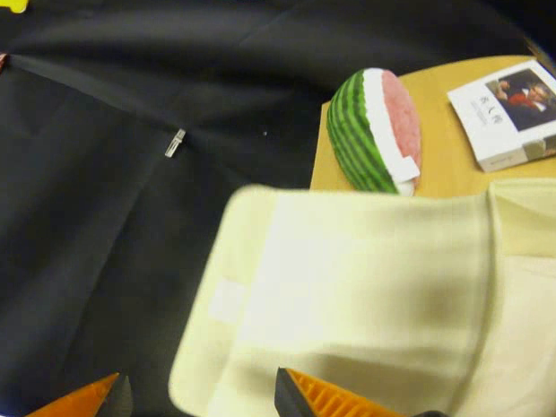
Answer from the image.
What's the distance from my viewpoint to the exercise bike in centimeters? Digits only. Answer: Not in view
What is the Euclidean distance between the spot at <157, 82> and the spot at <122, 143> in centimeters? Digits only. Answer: 23.9
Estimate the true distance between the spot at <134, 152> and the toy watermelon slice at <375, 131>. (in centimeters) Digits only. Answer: 68.1
